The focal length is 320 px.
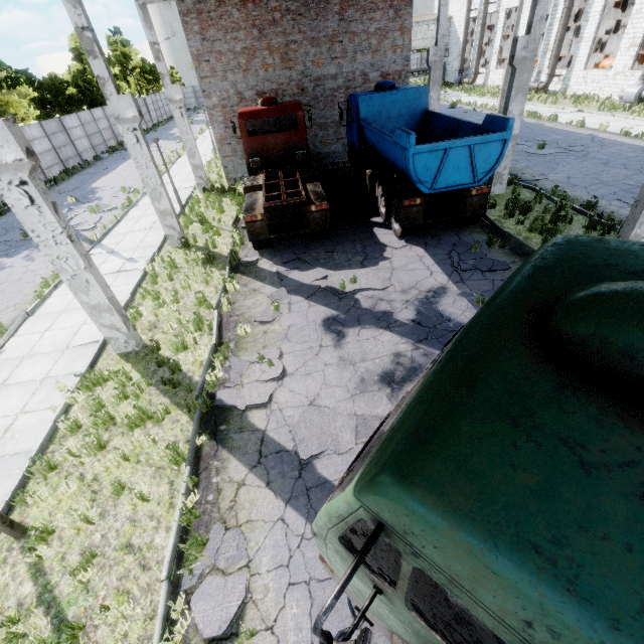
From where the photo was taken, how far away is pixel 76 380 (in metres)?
7.15

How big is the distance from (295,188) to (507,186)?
8.97 m

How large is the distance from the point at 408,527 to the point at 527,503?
1.46ft

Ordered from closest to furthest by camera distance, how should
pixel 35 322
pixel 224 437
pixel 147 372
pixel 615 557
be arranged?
1. pixel 615 557
2. pixel 224 437
3. pixel 147 372
4. pixel 35 322

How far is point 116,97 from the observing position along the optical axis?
31.4ft

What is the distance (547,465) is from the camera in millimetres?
1253

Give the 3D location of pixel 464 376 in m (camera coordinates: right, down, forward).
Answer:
(0.74, 0.29, 1.68)

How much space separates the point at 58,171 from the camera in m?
25.8

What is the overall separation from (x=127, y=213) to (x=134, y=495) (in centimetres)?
1601

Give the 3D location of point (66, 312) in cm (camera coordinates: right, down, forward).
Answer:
(-771, -29, 973)

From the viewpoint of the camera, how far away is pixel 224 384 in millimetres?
6684

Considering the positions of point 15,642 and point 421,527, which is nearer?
point 421,527

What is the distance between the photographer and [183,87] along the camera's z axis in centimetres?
6525

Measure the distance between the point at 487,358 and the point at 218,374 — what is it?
6.07 meters

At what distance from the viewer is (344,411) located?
5926 mm

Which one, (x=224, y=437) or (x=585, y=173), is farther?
(x=585, y=173)

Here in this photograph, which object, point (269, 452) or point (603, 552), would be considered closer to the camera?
point (603, 552)

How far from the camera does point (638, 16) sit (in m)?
22.7

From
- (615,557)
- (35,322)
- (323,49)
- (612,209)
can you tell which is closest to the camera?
(615,557)

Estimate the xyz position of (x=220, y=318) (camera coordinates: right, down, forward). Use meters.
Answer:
(-2.70, -0.09, 8.60)

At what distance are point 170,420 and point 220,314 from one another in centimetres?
329

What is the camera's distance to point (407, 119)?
42.9 ft

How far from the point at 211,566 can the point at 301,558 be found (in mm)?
1204
